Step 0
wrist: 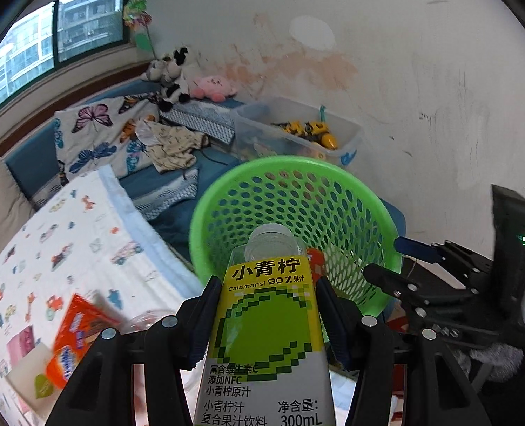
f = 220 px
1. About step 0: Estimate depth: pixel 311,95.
791 millimetres
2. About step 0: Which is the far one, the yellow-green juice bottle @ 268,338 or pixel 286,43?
pixel 286,43
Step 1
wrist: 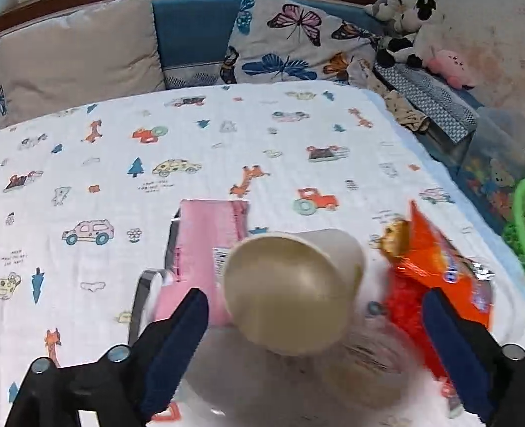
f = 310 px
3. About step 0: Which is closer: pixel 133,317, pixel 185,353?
pixel 185,353
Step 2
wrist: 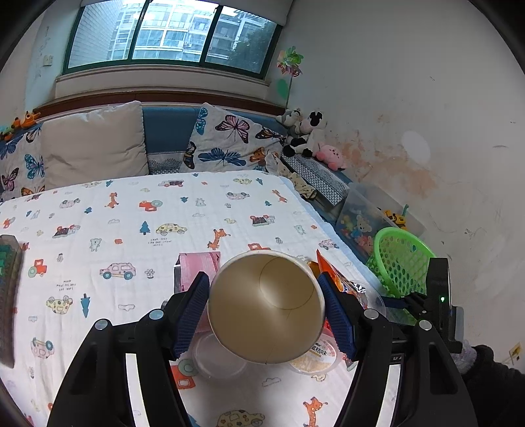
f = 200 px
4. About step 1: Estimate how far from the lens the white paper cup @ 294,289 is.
152 millimetres
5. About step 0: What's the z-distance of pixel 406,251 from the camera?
198 millimetres
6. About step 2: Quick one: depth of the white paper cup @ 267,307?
114 millimetres
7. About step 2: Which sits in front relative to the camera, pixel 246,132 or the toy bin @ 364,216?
the toy bin @ 364,216
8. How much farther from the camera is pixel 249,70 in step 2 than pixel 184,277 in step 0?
1391 millimetres
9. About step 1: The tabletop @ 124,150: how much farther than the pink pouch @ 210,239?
112 millimetres
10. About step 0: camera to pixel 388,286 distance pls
140 millimetres
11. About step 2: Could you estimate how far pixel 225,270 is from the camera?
115 millimetres
